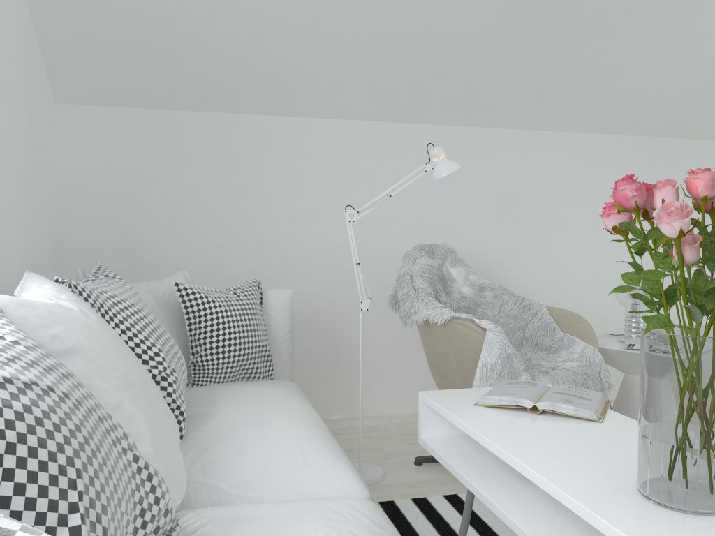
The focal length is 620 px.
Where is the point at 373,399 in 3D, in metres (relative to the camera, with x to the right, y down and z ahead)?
(0.09, 0.73, 3.44)

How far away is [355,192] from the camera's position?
11.0 ft

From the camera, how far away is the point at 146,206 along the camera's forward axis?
3098 mm

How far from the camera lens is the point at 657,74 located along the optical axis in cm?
332

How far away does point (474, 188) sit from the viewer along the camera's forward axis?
3.53 meters

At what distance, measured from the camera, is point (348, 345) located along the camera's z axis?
339 cm

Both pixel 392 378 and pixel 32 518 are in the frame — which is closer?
pixel 32 518

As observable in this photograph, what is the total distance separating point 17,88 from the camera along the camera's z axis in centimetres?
234

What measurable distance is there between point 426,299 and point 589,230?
164 cm

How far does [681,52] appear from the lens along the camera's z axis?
3197 mm

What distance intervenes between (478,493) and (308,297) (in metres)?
1.94

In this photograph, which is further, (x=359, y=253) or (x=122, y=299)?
(x=359, y=253)

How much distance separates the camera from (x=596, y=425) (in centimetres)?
157

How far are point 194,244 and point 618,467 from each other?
2.39 meters

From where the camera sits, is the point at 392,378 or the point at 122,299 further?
the point at 392,378

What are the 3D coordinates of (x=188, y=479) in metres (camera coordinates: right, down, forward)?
(-0.39, 0.49, 1.43)

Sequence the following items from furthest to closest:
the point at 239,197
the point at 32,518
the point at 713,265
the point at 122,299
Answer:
the point at 239,197, the point at 122,299, the point at 713,265, the point at 32,518

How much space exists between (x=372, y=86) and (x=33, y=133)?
157 cm

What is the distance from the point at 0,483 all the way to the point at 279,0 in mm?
2386

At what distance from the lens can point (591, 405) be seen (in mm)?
1662

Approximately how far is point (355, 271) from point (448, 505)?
96cm

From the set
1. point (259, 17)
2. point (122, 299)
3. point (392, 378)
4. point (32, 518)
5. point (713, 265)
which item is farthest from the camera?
point (392, 378)

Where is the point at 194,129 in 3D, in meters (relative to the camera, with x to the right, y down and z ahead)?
(-0.83, -0.70, 3.14)
